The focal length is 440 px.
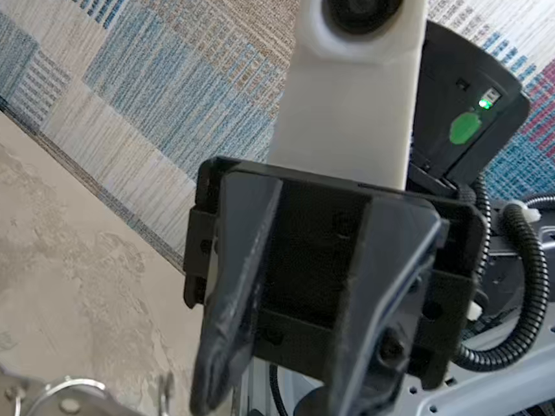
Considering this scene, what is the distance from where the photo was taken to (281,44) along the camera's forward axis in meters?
0.627

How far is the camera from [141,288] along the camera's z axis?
0.548 meters

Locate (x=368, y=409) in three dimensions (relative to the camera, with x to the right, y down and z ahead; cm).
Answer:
(2.4, 5.4, 14.0)

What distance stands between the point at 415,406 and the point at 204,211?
0.980 ft

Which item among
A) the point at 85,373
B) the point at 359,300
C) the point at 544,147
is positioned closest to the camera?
the point at 359,300

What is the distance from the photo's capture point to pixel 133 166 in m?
0.674

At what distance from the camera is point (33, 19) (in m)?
0.599

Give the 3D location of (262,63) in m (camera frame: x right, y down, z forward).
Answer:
(-0.027, -0.196, 0.633)

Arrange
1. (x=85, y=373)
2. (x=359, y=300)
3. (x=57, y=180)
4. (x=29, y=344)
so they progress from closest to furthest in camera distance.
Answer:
1. (x=359, y=300)
2. (x=29, y=344)
3. (x=85, y=373)
4. (x=57, y=180)

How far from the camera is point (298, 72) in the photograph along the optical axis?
0.158 metres

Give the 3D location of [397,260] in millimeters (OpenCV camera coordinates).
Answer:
(30, 13, 132)

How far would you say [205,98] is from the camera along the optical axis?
2.119 feet

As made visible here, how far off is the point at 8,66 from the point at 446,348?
71.0 centimetres

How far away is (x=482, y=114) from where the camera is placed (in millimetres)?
225

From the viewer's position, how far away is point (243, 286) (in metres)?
0.114

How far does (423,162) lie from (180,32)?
491mm

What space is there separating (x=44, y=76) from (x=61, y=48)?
53 mm

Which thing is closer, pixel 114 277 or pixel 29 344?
pixel 29 344

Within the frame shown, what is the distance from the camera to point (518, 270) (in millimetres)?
301

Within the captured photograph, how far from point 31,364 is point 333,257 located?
1.018 ft

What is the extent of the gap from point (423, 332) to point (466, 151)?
94 mm

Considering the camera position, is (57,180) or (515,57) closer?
(57,180)

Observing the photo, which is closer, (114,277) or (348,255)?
(348,255)
